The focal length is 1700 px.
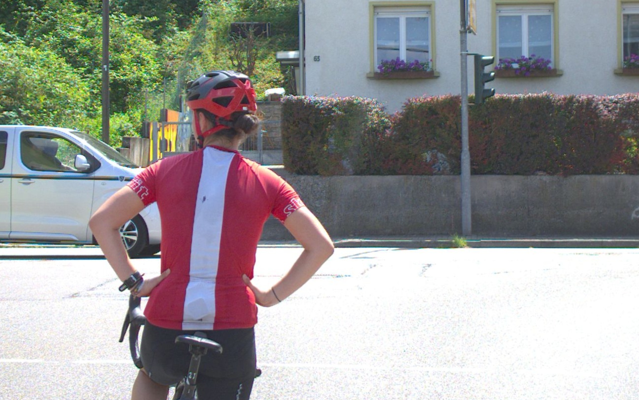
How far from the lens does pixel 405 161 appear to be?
30.4 meters

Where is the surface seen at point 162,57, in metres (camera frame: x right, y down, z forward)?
(-4.56, -4.10, 49.25)

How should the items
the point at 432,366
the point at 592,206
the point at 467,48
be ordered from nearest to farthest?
the point at 432,366
the point at 592,206
the point at 467,48

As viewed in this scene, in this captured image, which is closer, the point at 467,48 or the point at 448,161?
the point at 448,161

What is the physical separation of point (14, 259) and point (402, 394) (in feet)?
45.0

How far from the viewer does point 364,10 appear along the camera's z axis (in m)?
35.7

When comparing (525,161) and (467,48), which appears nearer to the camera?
(525,161)

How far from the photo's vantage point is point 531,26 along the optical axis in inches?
1422

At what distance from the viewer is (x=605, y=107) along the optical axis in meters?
30.1

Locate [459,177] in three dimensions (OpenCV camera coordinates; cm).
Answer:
(249, -40, 3042)

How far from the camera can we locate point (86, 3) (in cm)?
4904

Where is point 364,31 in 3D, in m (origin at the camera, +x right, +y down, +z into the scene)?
(0.95, -3.51, 35.73)

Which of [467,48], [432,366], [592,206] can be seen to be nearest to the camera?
[432,366]

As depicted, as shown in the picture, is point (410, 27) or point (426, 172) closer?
point (426, 172)

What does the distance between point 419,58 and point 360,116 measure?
5900 mm

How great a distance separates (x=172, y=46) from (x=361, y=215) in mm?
21650

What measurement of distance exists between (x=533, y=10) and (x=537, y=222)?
7.06 meters

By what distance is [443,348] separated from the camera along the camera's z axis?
12.4m

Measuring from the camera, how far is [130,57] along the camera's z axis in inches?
1893

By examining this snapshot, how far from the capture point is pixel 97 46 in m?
47.9

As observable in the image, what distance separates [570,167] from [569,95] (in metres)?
1.25

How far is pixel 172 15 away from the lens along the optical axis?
178 ft

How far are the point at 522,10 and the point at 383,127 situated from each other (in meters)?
6.76
